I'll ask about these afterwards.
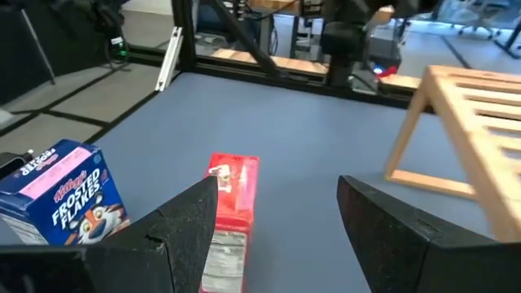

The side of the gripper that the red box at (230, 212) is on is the left.
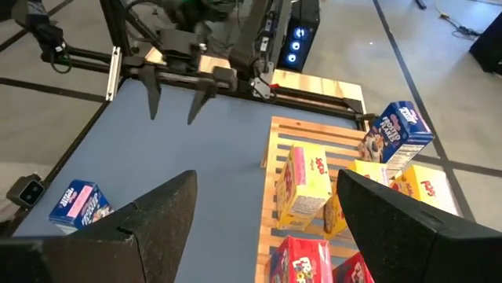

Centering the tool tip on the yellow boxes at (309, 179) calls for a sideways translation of 60 millimeters to the right.
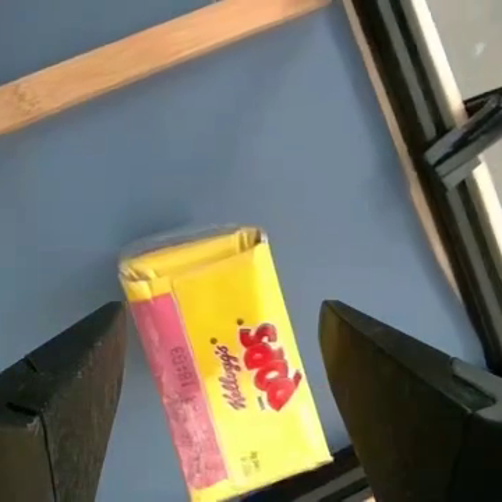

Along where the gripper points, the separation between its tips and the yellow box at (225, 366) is 16 millimeters.
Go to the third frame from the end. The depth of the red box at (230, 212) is 184 millimeters.
